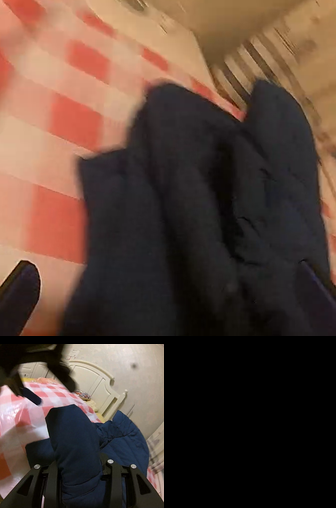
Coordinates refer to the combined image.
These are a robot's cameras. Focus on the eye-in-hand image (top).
- The spot at pixel (305, 265) vs the spot at pixel (136, 8), which is nearer the lens?
= spot at pixel (305, 265)
- What's the depth to the spot at pixel (72, 321), in m?
= 0.186
- For this image, determine the depth of the spot at pixel (135, 149). (Unit: m)
= 0.296
- How much distance lies between the spot at pixel (135, 149) and the spot at pixel (138, 200), point to point, in m?
= 0.061
- Please tell me the depth of the spot at pixel (63, 252) as seen from the camera. (Unit: m)
= 0.221
- 0.1 meters: is the spot at pixel (138, 200) farther than that from the camera? True or false?
= True.
- Less than 0.32 meters between the lens and the spot at pixel (23, 208)? True or false?
= True.
- For the log: distance between the spot at pixel (23, 208) and the spot at pixel (72, 321), in m?
= 0.090
